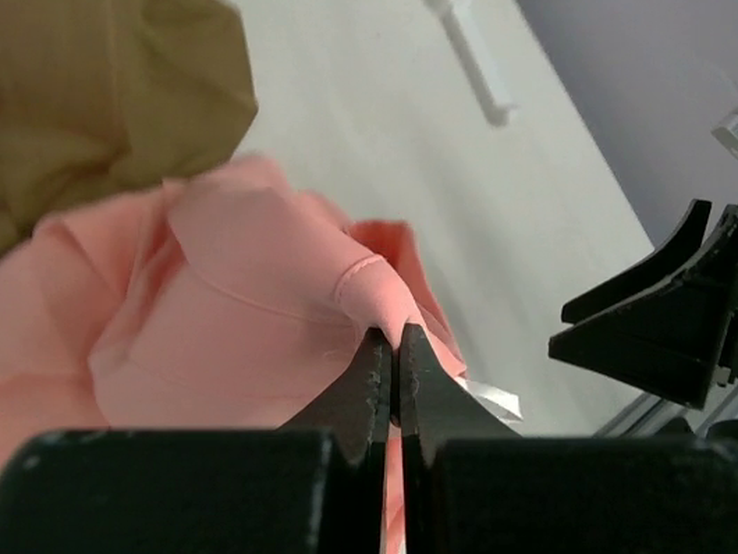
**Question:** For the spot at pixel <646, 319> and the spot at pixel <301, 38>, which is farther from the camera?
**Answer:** The spot at pixel <301, 38> is the more distant one.

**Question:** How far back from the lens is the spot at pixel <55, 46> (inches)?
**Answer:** That's 9.4 inches.

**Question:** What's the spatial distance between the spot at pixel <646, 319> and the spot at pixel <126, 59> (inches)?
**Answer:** Around 15.7 inches, point to point.

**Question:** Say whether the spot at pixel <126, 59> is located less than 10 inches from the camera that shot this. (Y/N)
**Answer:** N.

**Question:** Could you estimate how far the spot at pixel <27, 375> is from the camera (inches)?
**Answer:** The spot at pixel <27, 375> sits about 12.5 inches away.

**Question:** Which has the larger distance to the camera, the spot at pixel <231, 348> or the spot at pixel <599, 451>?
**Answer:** The spot at pixel <231, 348> is the farther one.

